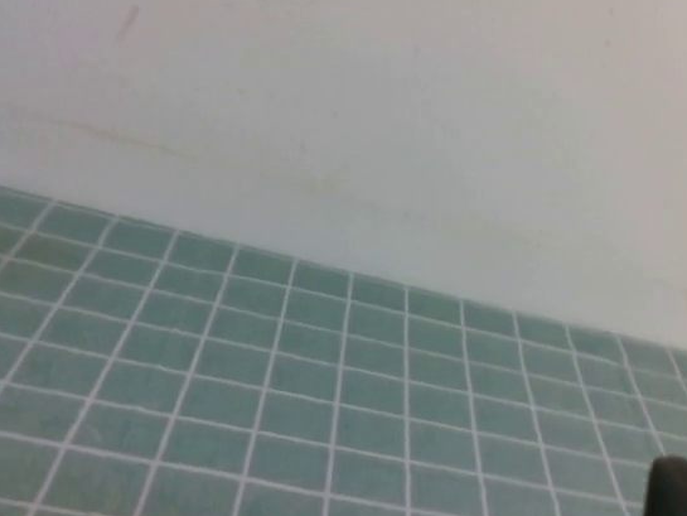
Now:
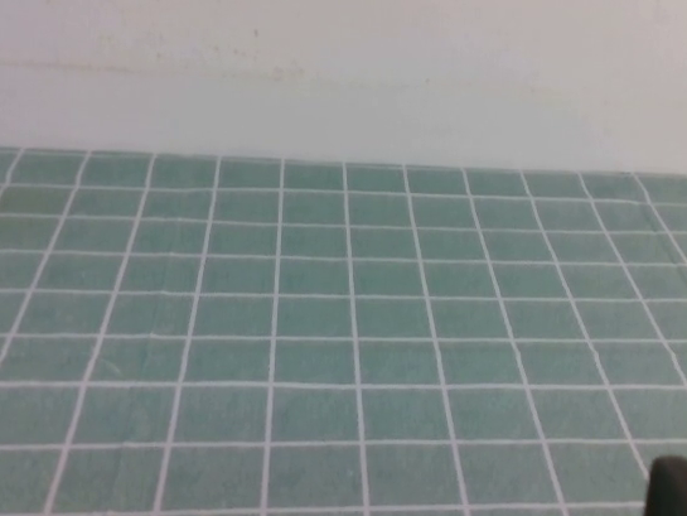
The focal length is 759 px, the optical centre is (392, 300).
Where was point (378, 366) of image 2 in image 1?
[350, 477]
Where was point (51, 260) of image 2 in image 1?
[57, 314]
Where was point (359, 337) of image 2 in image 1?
[336, 445]
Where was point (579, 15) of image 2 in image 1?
[589, 185]
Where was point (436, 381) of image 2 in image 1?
[402, 503]
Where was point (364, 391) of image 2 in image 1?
[332, 501]
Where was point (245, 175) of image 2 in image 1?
[256, 267]
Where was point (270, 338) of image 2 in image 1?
[251, 431]
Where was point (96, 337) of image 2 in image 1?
[85, 400]
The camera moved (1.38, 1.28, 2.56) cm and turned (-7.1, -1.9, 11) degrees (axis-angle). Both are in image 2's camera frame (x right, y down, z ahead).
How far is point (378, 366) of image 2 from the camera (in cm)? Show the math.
Same point in image 1: (350, 477)
Lens distortion: small
With the camera's turn undone = (350, 477) rotated by (7.1, 1.9, -11) degrees = (401, 383)
Shift in x = 401 - 378 = 23 px
Pixels from centre = 401 - 392 = 9 px
Depth = (focal length * move right - pixels from centre * move ahead) / shift = (759 * 1.38 - 9 * 2.56) / 23 = (1047.42 - 23.04) / 23 = 1024.38 / 23 = 44.5 cm
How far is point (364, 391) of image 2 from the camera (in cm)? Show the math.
Same point in image 1: (332, 501)
Lens distortion: small
With the camera's turn undone = (332, 501) rotated by (7.1, 1.9, -11) degrees = (388, 409)
Shift in x = 388 - 364 = 24 px
Pixels from centre = 388 - 392 = -4 px
Depth = (focal length * move right - pixels from centre * move ahead) / shift = (759 * 1.38 - (-4) * 2.56) / 24 = (1047.42 - (-10.24)) / 24 = 1057.66 / 24 = 44.1 cm
